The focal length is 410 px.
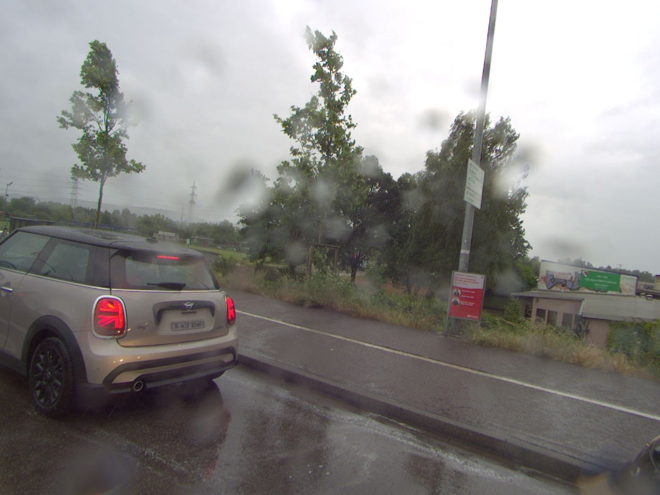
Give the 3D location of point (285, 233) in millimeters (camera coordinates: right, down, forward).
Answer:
(-4504, -1387, 41514)

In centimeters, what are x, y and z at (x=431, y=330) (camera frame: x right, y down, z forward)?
(214, 168, 846)

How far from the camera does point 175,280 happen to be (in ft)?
13.4

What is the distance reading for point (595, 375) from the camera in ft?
20.0

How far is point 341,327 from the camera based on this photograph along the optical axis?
25.2ft

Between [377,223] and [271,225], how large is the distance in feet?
37.4

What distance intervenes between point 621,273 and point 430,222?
30.1 m

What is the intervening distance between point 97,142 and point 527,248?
1915 inches

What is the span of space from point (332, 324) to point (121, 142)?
15482 millimetres

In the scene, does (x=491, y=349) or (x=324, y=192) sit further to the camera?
(x=324, y=192)

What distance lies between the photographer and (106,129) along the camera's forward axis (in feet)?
58.3

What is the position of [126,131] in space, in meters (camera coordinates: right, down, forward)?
(-9.20, -5.05, 18.88)

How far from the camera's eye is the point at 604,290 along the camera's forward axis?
47.1m

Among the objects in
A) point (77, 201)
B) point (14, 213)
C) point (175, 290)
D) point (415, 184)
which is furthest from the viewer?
point (415, 184)

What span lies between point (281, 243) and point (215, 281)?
125 feet

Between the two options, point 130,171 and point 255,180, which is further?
point 255,180

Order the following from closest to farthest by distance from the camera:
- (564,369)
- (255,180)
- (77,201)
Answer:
(564,369) → (77,201) → (255,180)

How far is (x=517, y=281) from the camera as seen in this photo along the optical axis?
5068 cm

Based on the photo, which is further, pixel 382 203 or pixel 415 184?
pixel 382 203

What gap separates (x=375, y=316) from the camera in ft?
29.1

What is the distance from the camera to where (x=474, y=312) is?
788cm

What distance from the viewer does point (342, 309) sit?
9.32m

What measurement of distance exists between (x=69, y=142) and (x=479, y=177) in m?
21.1
